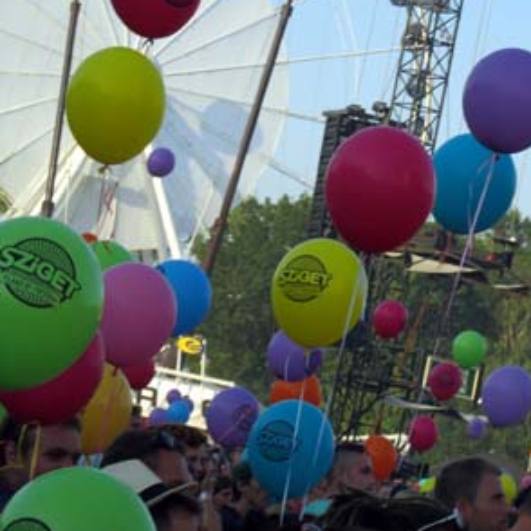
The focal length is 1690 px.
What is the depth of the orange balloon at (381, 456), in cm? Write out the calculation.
Edge pixels: (374, 434), (388, 481)
Physical span ≈ 32.8 cm
Span in pixels = √((388 − 374)² + (481 − 434)²) = 49 px
Depth = focal length × physical span ÷ span in pixels = 1690 × 32.8 ÷ 49 = 1131.3 cm
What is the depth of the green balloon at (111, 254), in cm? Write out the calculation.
Edge pixels: (98, 261), (128, 250)
Physical span ≈ 18.3 cm
Span in pixels = √((128 − 98)² + (261 − 250)²) = 32 px
Depth = focal length × physical span ÷ span in pixels = 1690 × 18.3 ÷ 32 = 966.5 cm
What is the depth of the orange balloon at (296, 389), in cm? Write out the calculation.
Edge pixels: (270, 390), (322, 392)
Physical span ≈ 37.8 cm
Span in pixels = √((322 − 270)² + (392 − 390)²) = 52 px
Depth = focal length × physical span ÷ span in pixels = 1690 × 37.8 ÷ 52 = 1228.5 cm
